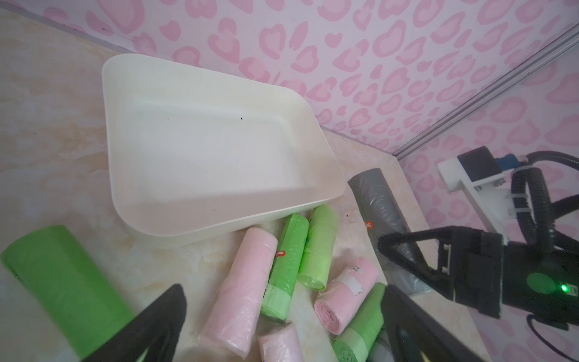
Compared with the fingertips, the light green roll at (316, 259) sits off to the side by 5.2 centimetres to the right.
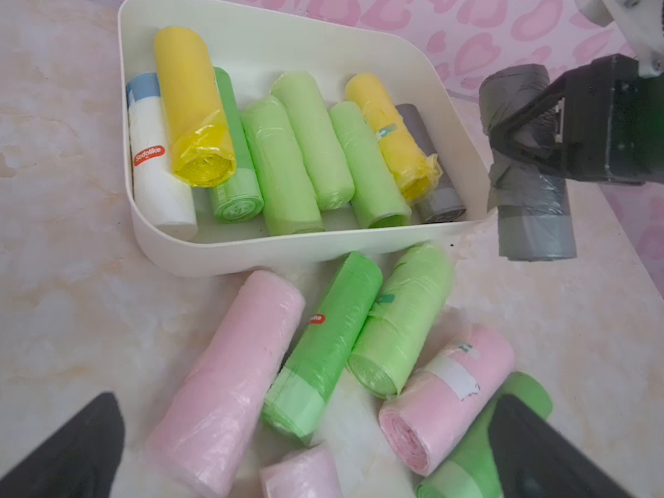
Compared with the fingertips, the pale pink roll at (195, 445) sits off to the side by 6.4 centimetres to the left.
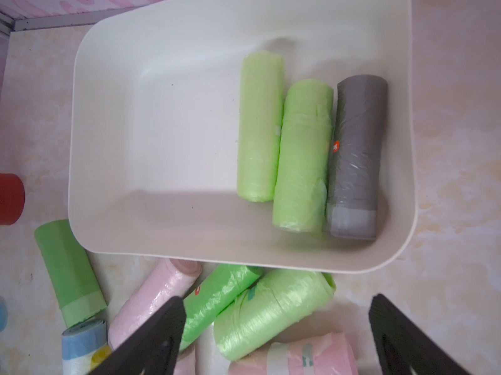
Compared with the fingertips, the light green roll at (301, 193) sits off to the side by 2.6 centimetres to the right.
